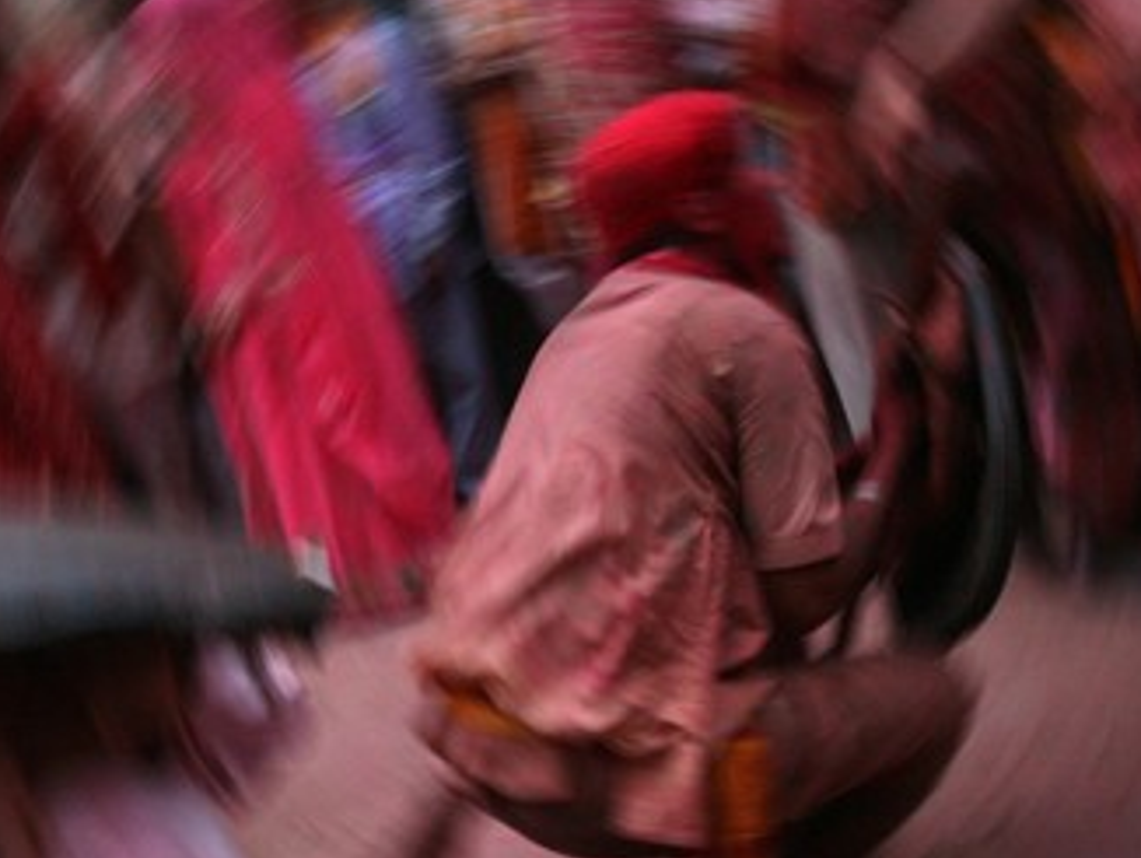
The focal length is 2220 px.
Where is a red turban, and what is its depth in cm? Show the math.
Pixel: (680, 183)
Opposite edges: (579, 148), (782, 222)
Size in pixels = √((782 − 579)² + (222 − 148)²) = 216 px
Actual size ≈ 26.2 cm
Distance from the camera = focal length × actual size / size in pixels = 2220 × 26.2 / 216 = 269.3 cm
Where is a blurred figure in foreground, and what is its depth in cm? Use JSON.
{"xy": [691, 576], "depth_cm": 254.3}
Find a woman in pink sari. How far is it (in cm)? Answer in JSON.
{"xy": [260, 239], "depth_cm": 351.5}
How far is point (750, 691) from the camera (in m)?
2.530
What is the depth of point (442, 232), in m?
3.723
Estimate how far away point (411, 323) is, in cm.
381.3
